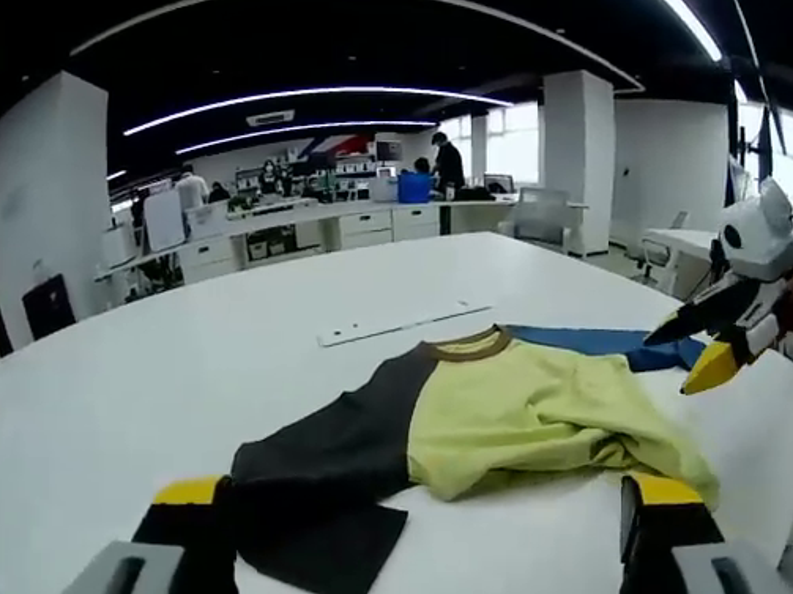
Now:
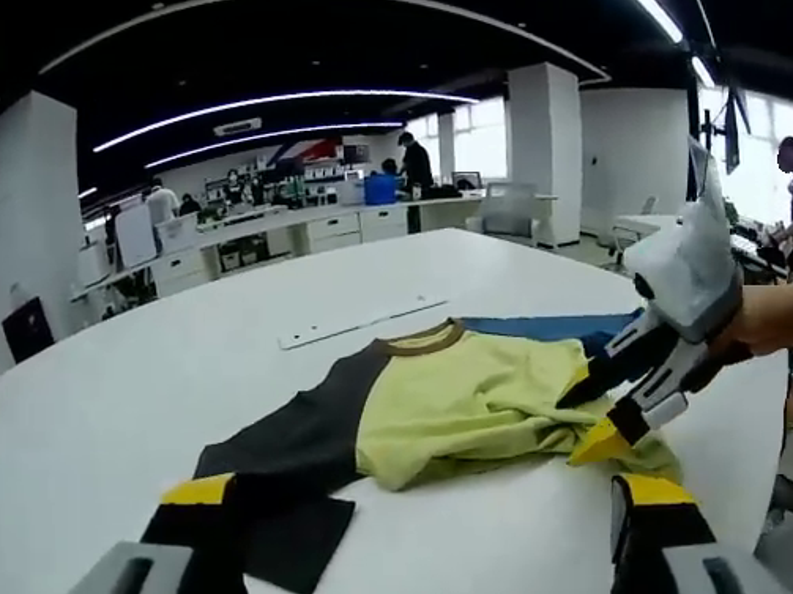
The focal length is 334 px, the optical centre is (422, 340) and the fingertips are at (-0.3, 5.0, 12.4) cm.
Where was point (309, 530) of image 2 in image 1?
[353, 539]
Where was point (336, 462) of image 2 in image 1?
[386, 469]
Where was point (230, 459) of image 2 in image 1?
[268, 460]
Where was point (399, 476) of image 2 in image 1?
[453, 486]
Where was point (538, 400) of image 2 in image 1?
[588, 414]
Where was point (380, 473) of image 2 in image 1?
[434, 482]
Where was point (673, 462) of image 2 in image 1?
[713, 481]
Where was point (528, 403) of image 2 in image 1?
[580, 416]
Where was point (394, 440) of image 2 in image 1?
[447, 449]
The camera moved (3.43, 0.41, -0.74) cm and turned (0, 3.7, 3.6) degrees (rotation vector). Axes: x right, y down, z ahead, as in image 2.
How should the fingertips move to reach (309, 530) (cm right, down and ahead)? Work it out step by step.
Match in image 1: (353, 539)
Lens distortion: too large to triangulate
Estimated depth: about 20.8 cm
Right of the camera: about -8.4 cm
Down from the camera: about 14.1 cm
Offset = (right, down, depth) - fingertips = (-8.4, 14.1, 20.8) - (-0.3, 5.0, 12.4) = (-8.1, 9.1, 8.4) cm
If I closed now, would that point be between the fingertips? no
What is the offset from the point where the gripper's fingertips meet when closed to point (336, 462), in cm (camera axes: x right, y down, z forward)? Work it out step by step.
Match in image 1: (386, 469)
Lens distortion: too large to triangulate
Estimated depth: about 26.7 cm
Right of the camera: about -7.4 cm
Down from the camera: about 10.5 cm
Offset = (right, down, depth) - fingertips = (-7.4, 10.5, 26.7) - (-0.3, 5.0, 12.4) = (-7.1, 5.5, 14.3) cm
If I closed now, would that point be between the fingertips? no
